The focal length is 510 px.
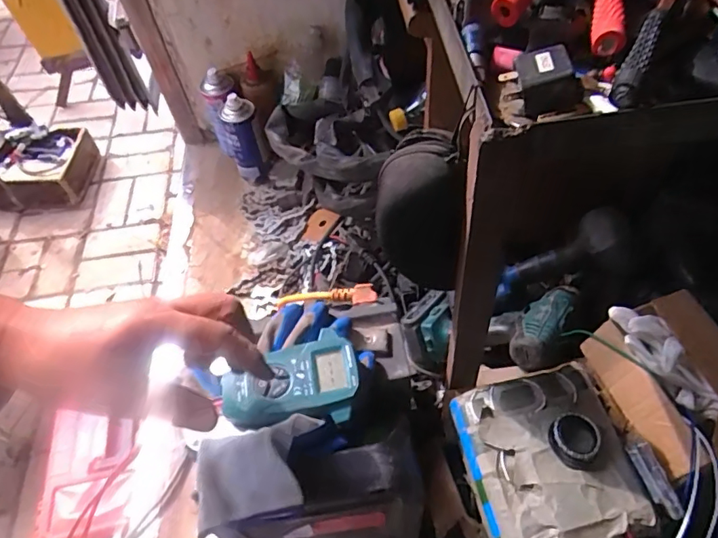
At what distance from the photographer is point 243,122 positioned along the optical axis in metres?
0.913

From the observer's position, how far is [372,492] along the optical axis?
0.368 meters

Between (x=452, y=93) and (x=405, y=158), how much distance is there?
241 millimetres

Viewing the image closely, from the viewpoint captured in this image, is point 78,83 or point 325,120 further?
point 78,83

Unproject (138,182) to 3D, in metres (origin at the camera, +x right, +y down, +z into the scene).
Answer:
(-0.611, -0.241, 1.482)

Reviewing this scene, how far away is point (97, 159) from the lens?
1.507 meters

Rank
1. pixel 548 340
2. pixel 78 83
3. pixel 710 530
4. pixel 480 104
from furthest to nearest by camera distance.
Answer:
pixel 78 83
pixel 548 340
pixel 710 530
pixel 480 104

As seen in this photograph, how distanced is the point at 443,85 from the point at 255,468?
41.7 cm

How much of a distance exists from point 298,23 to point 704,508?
2.910 ft

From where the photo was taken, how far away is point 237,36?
0.954 metres

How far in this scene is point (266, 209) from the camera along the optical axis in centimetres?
98.5

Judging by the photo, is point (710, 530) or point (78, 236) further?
point (78, 236)

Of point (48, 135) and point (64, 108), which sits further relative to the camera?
point (64, 108)

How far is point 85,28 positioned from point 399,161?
0.993 meters

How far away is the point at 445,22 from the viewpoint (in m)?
0.348

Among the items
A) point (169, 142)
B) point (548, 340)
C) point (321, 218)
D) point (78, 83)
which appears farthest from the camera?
point (78, 83)

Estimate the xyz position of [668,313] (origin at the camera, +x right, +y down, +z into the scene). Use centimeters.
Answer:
(29.4, 4.2, 46.9)

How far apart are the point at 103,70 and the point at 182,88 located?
0.225 m

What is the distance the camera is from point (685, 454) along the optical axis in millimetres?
411

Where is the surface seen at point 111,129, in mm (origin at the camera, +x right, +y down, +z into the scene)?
(-759, -431, 1644)

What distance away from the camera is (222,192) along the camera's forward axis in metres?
1.028

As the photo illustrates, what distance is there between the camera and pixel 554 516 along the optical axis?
0.393 meters

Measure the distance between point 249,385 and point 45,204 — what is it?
130.2 cm
